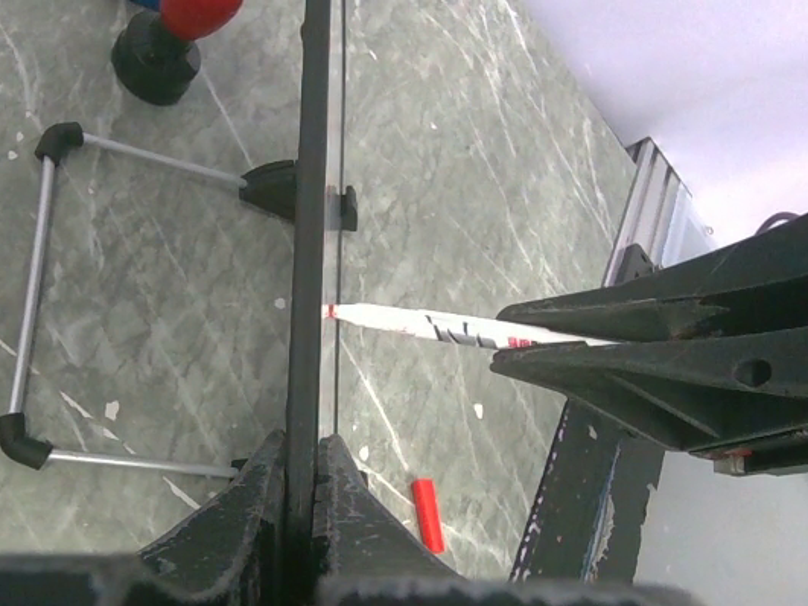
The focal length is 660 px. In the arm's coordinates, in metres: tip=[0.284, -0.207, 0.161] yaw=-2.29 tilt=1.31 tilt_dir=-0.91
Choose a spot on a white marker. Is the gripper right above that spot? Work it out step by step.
White marker: pixel (434, 326)
Where the gripper would land: (94, 517)
Gap right in the image ≈ 0.067 m
Gap up in the image ≈ 0.057 m
Image right, in the arm's axes = (cos(yaw), sin(yaw)) = (cos(-2.29), sin(-2.29)) = (-0.659, -0.752)
Image up, in the arm's axes = (-sin(yaw), cos(yaw)) = (0.752, -0.659)
Move = gap right × image right + gap up × image up = 0.067 × (-0.659, -0.752) + 0.057 × (0.752, -0.659) = (-0.001, -0.088) m
New position = tip + move = (0.284, -0.207) + (-0.001, -0.088) = (0.283, -0.295) m
Length of the move = √((-0.001)² + (-0.088)²) = 0.088 m
Lined up (within 0.02 m)? 0.088 ≥ 0.02, so no
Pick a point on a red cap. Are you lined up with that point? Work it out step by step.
Red cap: pixel (425, 491)
Where the gripper would land: (94, 517)
Gap right in the image ≈ 0.184 m
Gap up in the image ≈ 0.032 m
Image right, in the arm's axes = (cos(yaw), sin(yaw)) = (cos(-2.29), sin(-2.29)) = (-0.659, -0.752)
Image up, in the arm's axes = (-sin(yaw), cos(yaw)) = (0.752, -0.659)
Move = gap right × image right + gap up × image up = 0.184 × (-0.659, -0.752) + 0.032 × (0.752, -0.659) = (-0.097, -0.159) m
New position = tip + move = (0.284, -0.207) + (-0.097, -0.159) = (0.187, -0.366) m
Length of the move = √((-0.097)² + (-0.159)²) = 0.186 m
Lined up (within 0.02 m)? 0.186 ≥ 0.02, so no
